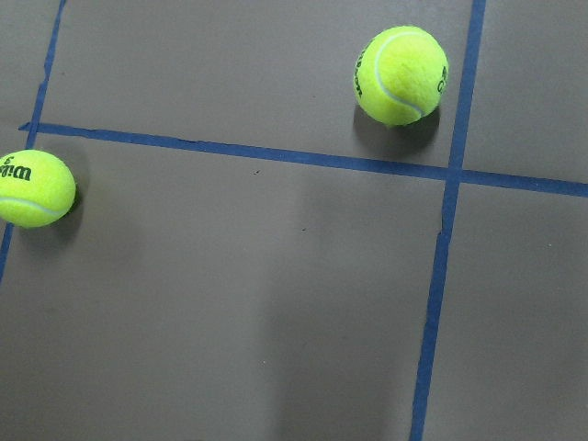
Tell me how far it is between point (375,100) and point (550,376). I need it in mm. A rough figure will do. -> 234 millimeters.
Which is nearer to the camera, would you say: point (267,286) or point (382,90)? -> Point (382,90).
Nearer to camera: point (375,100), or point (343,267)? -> Point (375,100).
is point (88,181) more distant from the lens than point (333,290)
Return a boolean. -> True
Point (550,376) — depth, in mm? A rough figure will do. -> 303 millimeters.
